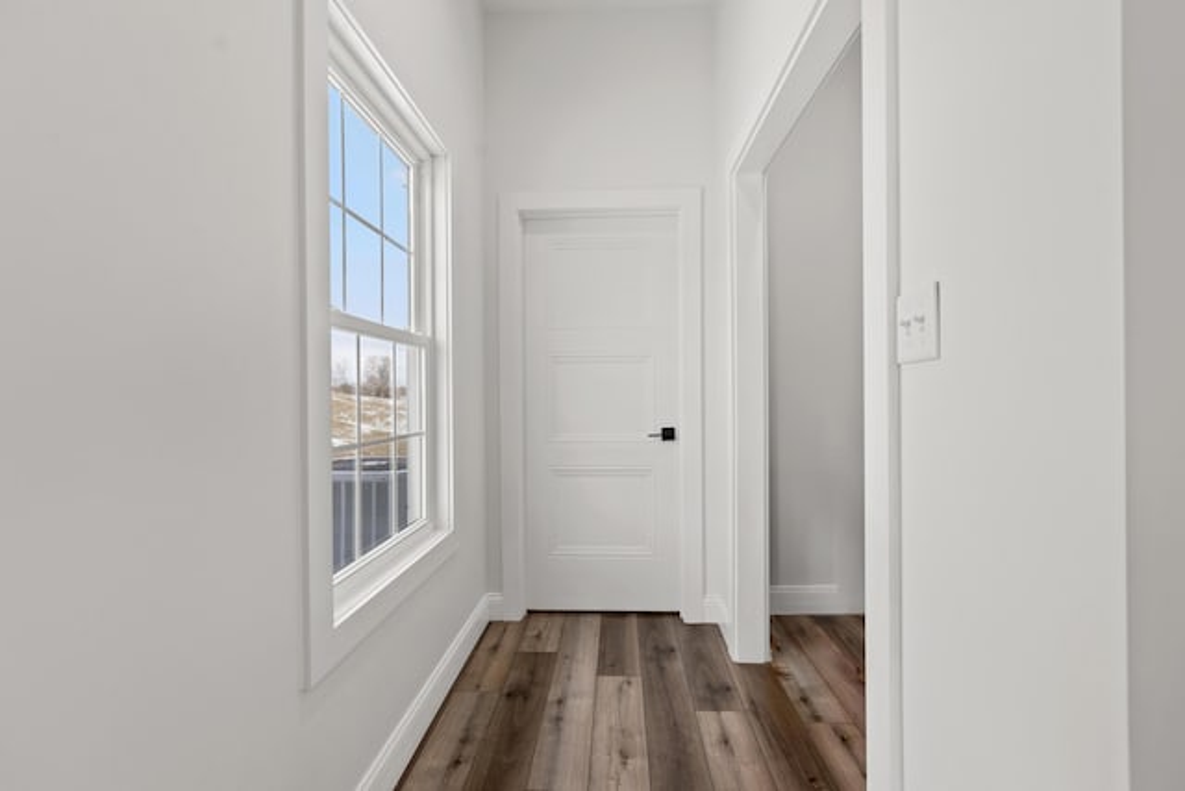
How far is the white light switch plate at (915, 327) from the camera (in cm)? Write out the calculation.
Opposite edges: (918, 286), (918, 363)
Actual size ≈ 12.3 cm
Apparent size = 363 − 286 = 77 px
Focal length ≈ 660 px
Distance = focal length × actual size / apparent size = 660 × 12.3 / 77 = 105.4 cm
